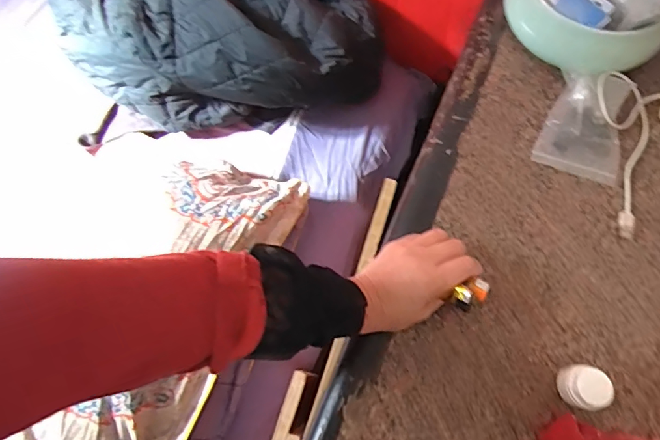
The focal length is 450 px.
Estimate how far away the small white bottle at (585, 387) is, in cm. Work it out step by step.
Endpoints: (556, 388), (614, 388)
Actual size: about 5.5 cm
Apparent size = 614 - 556 = 58 px
Distance = focal length * actual size / apparent size = 450 * 5.5 / 58 = 42.7 cm
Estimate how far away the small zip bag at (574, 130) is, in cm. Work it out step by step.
Endpoints: (608, 77), (581, 178)
Actual size: about 12.9 cm
Apparent size = sqrt((608 - 581)^2 + (178 - 77)^2) = 105 px
Distance = focal length * actual size / apparent size = 450 * 12.9 / 105 = 55.3 cm
